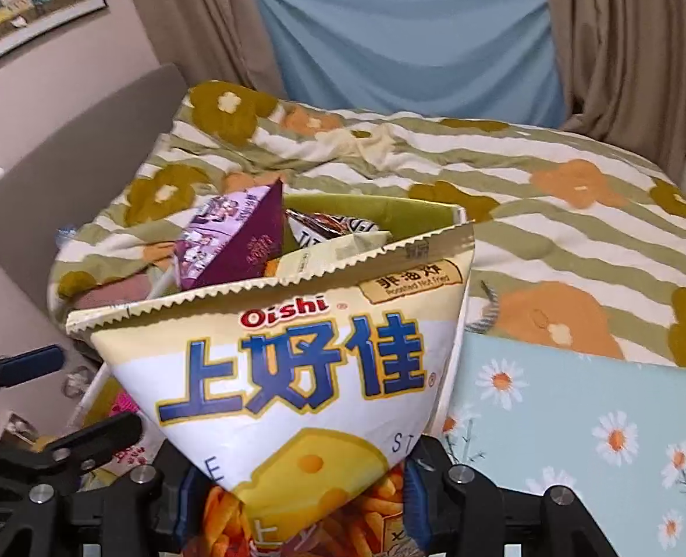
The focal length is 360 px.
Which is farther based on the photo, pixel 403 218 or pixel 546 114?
pixel 546 114

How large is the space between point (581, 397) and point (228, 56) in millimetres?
1566

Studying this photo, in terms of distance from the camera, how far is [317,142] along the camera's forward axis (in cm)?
102.2

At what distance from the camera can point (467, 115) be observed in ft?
4.51

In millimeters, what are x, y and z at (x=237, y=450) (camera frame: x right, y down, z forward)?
(-23, 38, 70)

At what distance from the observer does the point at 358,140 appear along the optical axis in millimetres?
1013

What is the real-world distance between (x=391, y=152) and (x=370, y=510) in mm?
1026

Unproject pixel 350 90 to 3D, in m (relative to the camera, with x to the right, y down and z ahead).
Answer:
(0.054, -0.836, 1.436)

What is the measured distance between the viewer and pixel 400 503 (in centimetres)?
8.0

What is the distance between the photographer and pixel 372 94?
142.6 cm

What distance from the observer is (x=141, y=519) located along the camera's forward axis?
52 millimetres

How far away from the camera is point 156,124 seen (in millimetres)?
1207

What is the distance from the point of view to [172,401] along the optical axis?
74 millimetres

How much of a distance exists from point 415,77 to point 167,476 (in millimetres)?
1583

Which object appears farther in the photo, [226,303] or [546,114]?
[546,114]

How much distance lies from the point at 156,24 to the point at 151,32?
0.05m

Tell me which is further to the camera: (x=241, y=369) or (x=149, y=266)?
(x=149, y=266)

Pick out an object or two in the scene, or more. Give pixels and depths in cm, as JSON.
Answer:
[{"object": "bench", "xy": [590, 419], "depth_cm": 27.1}, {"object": "oishi chip bag", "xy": [293, 384], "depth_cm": 7.9}]
